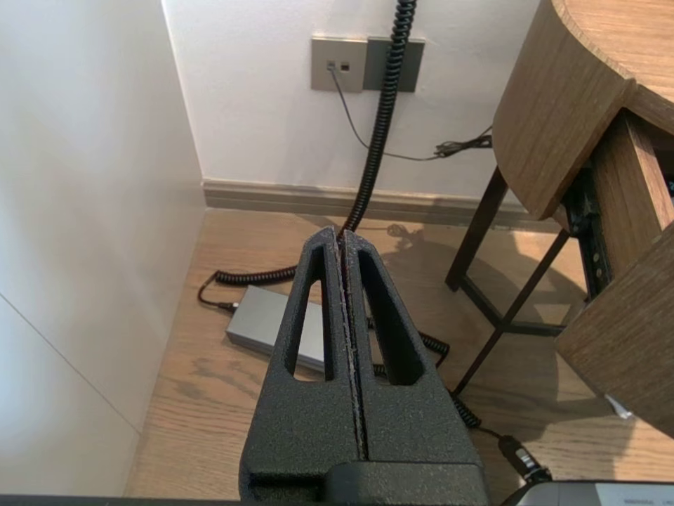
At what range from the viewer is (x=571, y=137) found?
38.2 cm

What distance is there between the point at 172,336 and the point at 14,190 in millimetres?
474

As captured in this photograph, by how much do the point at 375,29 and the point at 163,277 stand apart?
513 millimetres

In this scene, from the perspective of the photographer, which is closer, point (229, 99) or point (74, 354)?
point (74, 354)

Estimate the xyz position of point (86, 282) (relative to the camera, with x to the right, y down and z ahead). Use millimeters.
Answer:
(-290, 33, 504)

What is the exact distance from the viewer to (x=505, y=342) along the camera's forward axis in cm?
84.0

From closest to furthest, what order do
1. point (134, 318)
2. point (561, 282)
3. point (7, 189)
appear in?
point (7, 189) → point (134, 318) → point (561, 282)

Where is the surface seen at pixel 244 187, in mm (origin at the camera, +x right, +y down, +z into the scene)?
(-195, -138, 946)

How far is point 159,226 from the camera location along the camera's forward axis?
718mm

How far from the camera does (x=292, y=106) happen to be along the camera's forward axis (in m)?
0.792

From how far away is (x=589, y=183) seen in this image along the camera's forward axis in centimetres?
37.9

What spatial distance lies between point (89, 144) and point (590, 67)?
1.588 ft

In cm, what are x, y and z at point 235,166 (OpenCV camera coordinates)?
(-20.5, -17.5, 90.8)

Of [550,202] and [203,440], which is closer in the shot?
[550,202]

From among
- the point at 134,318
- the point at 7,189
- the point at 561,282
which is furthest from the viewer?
the point at 561,282

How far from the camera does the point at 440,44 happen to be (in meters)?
0.694

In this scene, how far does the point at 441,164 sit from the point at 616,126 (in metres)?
0.535

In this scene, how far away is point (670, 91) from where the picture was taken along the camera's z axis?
32.5 cm

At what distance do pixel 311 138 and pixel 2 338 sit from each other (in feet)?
1.982

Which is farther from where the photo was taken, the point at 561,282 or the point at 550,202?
the point at 561,282

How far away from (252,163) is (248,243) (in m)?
0.164

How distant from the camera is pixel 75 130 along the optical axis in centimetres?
46.0

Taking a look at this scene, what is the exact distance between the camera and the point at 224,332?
0.817m
